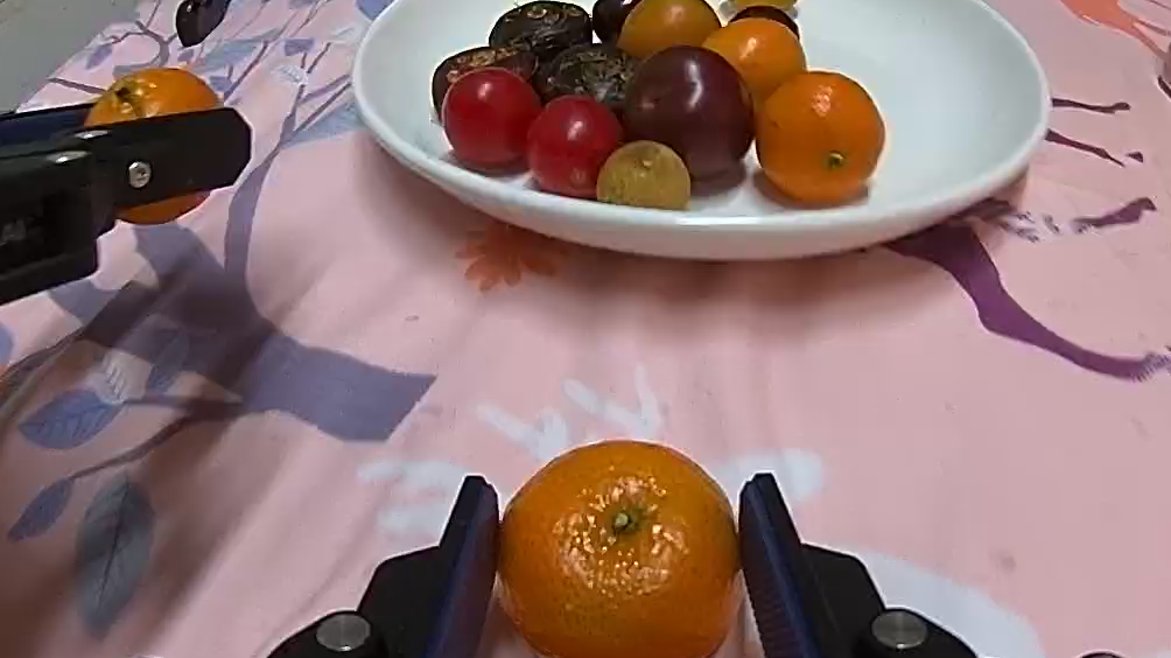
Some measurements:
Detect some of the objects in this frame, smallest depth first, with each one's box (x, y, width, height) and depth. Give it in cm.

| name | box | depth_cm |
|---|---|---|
| brown round fruit | [596, 141, 96, 69] | 18.0 |
| dark brown wrinkled fruit | [623, 47, 130, 140] | 19.3 |
| red cherry tomato | [527, 96, 96, 102] | 19.6 |
| red cherry tomato | [441, 68, 99, 101] | 20.6 |
| dark brown wrinkled fruit | [533, 42, 104, 68] | 22.3 |
| dark brown wrinkled fruit | [432, 46, 105, 72] | 23.8 |
| dark brown wrinkled fruit | [489, 0, 102, 61] | 25.9 |

